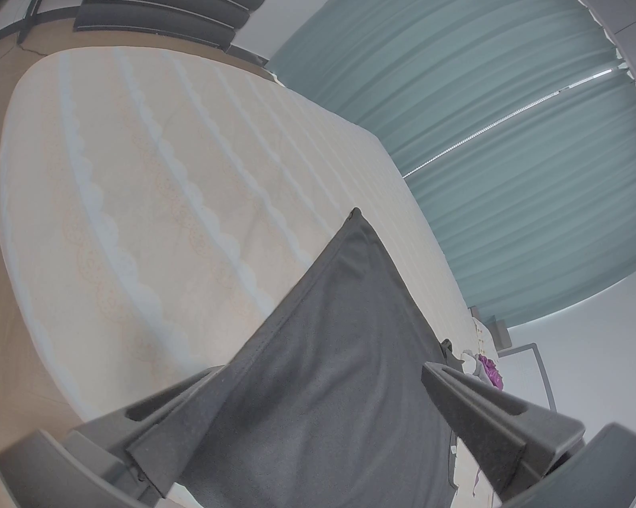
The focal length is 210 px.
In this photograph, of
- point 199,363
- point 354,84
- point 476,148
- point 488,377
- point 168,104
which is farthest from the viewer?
point 354,84

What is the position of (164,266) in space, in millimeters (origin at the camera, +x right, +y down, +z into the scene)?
(-109, 8, 127)

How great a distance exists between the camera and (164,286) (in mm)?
122

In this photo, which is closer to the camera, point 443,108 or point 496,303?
point 443,108

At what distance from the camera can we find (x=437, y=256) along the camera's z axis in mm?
935

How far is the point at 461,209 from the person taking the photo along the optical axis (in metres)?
1.36

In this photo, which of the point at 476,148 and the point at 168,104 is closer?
the point at 168,104

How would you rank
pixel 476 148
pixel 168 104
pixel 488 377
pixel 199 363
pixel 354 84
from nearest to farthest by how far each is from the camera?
pixel 199 363, pixel 168 104, pixel 488 377, pixel 476 148, pixel 354 84

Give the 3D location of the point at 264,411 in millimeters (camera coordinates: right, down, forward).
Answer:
(-42, 116, 126)

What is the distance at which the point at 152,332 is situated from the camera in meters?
0.10

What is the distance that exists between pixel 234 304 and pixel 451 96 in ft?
5.88

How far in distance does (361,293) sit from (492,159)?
1.61 m

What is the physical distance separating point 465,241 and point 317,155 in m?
1.59

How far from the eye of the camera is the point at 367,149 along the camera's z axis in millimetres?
778

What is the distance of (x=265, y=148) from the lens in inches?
10.79

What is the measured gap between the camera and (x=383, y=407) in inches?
8.55

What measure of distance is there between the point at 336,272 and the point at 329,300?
0.04m

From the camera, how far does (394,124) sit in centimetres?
137.2

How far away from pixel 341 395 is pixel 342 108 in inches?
74.28

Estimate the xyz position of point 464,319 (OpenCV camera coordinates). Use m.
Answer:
(0.792, 0.345, 0.931)

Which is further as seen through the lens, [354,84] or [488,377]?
[354,84]

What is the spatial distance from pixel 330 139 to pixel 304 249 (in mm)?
378

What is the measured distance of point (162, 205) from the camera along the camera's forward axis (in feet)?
0.46
